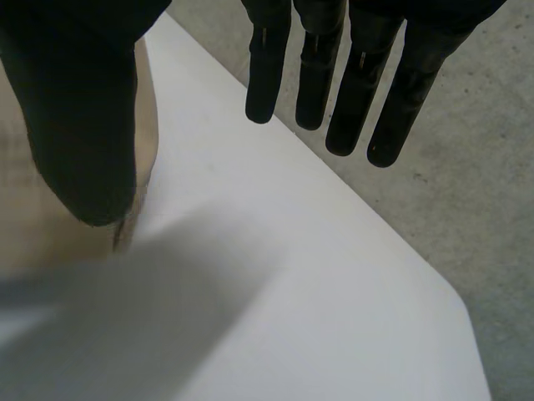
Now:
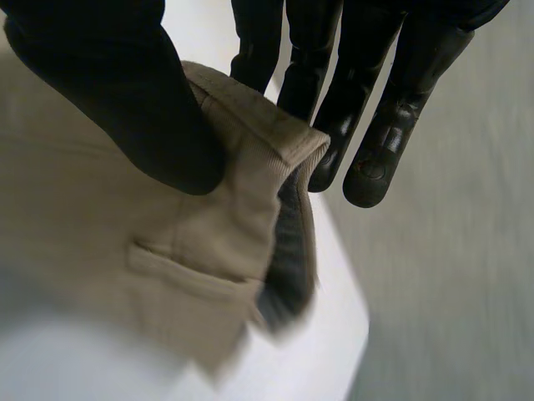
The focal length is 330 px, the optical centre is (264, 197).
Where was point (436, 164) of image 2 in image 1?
[463, 139]
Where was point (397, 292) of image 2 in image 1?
[480, 274]
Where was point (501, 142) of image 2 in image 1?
[516, 95]
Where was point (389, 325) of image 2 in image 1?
[486, 310]
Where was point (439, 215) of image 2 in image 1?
[487, 183]
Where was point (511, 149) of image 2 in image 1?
[529, 97]
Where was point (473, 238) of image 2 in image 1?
[532, 192]
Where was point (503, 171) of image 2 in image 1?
[531, 120]
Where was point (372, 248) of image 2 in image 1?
[436, 241]
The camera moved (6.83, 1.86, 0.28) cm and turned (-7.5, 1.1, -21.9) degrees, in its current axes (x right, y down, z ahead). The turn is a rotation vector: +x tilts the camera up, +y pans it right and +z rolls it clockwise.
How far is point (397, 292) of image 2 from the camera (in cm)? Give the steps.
In image 1: (480, 274)
Lens distortion: small
Corrected for the turn = (480, 274) rotated by (7.5, -1.1, 21.9) degrees = (430, 300)
Disparity in x = 430 − 397 = 33 px
Pixels from centre = 430 − 264 = 166 px
Depth = (focal length × move right − pixels from centre × move ahead) ÷ disparity = (330 × 6.83 − 166 × 0.28) ÷ 33 = (2253.9 − 46.48) ÷ 33 = 2207.42 ÷ 33 = 66.9 cm
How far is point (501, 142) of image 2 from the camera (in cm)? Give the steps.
In image 1: (516, 95)
Lens distortion: small
Corrected for the turn = (516, 95) rotated by (7.5, -1.1, 21.9) degrees = (542, 153)
Disparity in x = 542 − 501 = 41 px
Pixels from centre = 542 − 264 = 278 px
Depth = (focal length × move right − pixels from centre × move ahead) ÷ disparity = (330 × 6.83 − 278 × 0.28) ÷ 41 = (2253.9 − 77.84) ÷ 41 = 2176.06 ÷ 41 = 53.1 cm
